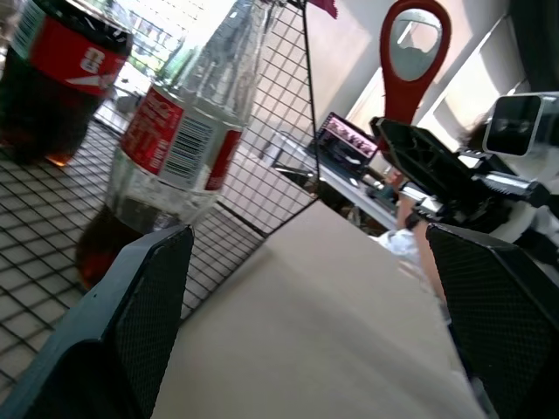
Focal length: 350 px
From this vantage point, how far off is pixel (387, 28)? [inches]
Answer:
8.1 in
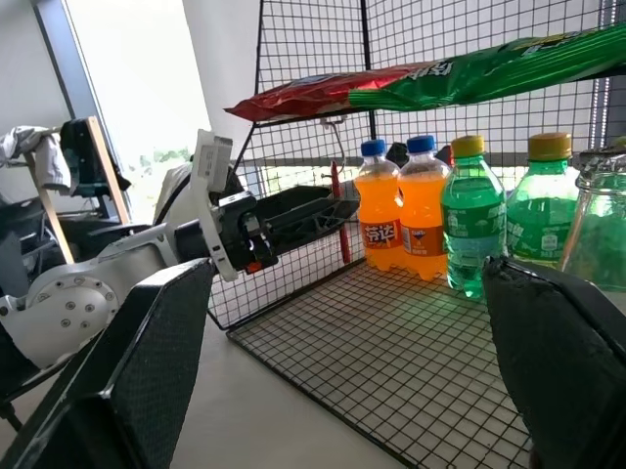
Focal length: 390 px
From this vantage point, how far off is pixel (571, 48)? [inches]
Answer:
6.0 in
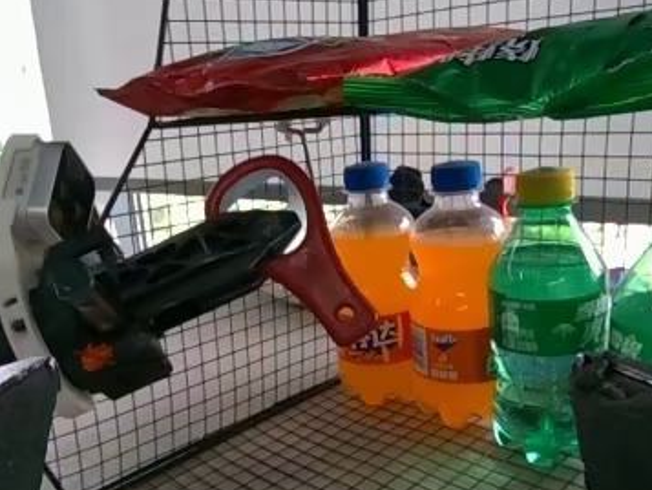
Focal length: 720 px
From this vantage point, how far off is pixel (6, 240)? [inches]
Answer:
10.1 in
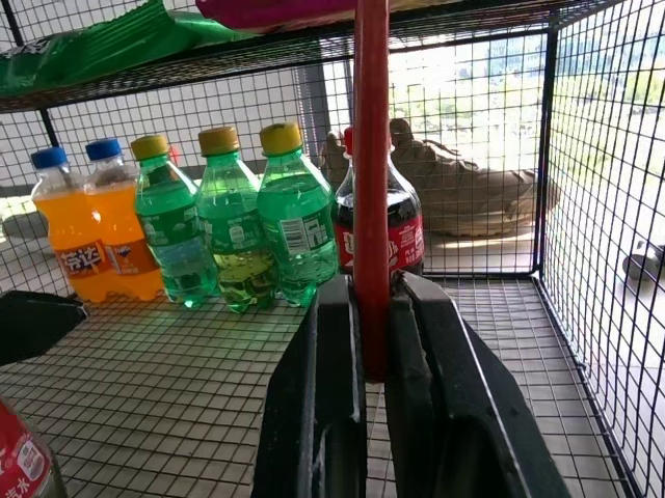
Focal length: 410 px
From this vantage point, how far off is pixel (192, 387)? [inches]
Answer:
11.2 in
